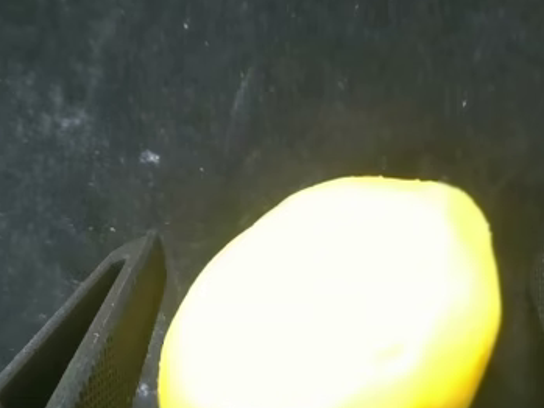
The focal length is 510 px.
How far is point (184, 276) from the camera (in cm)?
14.5
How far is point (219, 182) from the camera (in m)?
0.142
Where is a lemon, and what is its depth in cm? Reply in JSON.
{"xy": [332, 332], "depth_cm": 8.5}
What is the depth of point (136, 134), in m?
0.142
